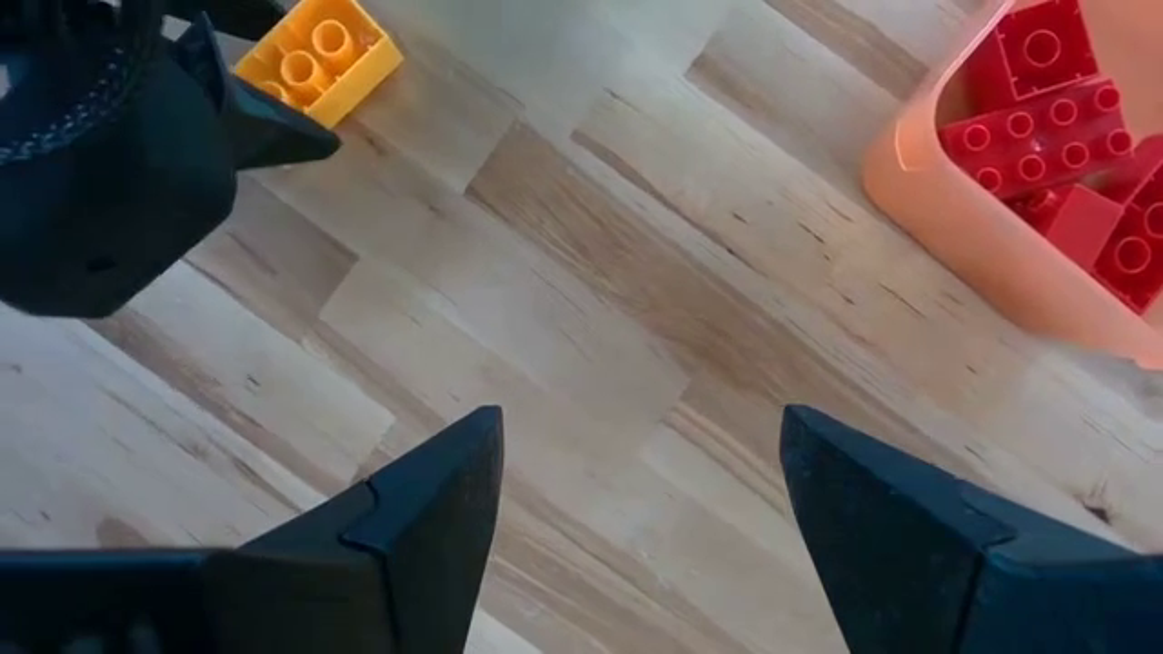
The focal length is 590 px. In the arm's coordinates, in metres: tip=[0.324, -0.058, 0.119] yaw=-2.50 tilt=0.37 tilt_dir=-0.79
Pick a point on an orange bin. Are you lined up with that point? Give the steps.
Orange bin: at (967, 227)
Spot straight below the gripper: (636, 376)
Gap right in the picture ≈ 0.107 m
Gap up in the picture ≈ 0.053 m
Picture right, in the arm's axes = (cos(yaw), sin(yaw)) = (cos(-2.50), sin(-2.50)) = (-0.801, -0.598)
Picture up, in the arm's axes = (-sin(yaw), cos(yaw)) = (0.598, -0.801)
Move = gap right · picture right + gap up · picture up = 0.107 · (-0.801, -0.598) + 0.053 · (0.598, -0.801) = (-0.054, -0.106) m
New position = tip + move = (0.324, -0.058) + (-0.054, -0.106) = (0.270, -0.164) m
Distance to move = √((-0.054)² + (-0.106)²) = 0.119 m
Lined up (within 0.02 m)? 0.119 ≥ 0.02, so no
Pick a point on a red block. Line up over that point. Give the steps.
Red block: at (1031, 60)
Spot straight below the gripper: (636, 376)
Gap right in the picture ≈ 0.142 m
Gap up in the picture ≈ 0.116 m
Picture right, in the arm's axes = (cos(yaw), sin(yaw)) = (cos(-2.50), sin(-2.50)) = (-0.801, -0.598)
Picture up, in the arm's axes = (-sin(yaw), cos(yaw)) = (0.598, -0.801)
Move = gap right · picture right + gap up · picture up = 0.142 · (-0.801, -0.598) + 0.116 · (0.598, -0.801) = (-0.044, -0.178) m
New position = tip + move = (0.324, -0.058) + (-0.044, -0.178) = (0.280, -0.236) m
Distance to move = √((-0.044)² + (-0.178)²) = 0.183 m
Lined up before the move (within 0.02 m)? 0.183 ≥ 0.02, so no
